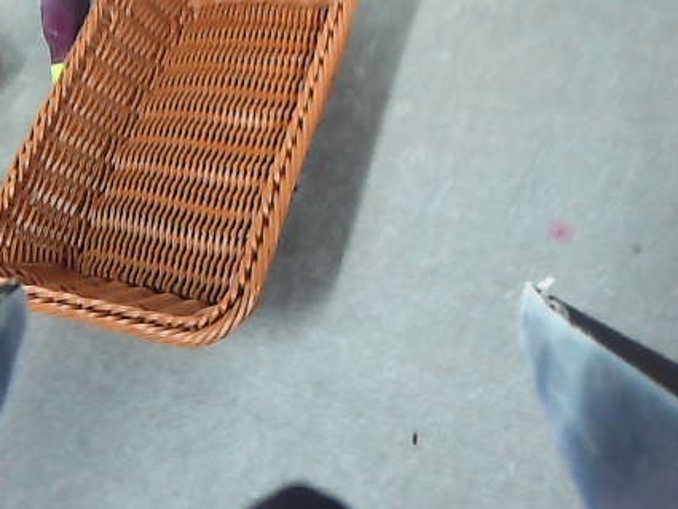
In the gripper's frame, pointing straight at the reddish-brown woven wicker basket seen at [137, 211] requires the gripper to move down.
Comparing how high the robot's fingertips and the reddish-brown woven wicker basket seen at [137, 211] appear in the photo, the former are lower.
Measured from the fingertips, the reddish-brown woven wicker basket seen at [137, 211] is 0.343m away.
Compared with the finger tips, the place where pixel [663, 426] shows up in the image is lower.
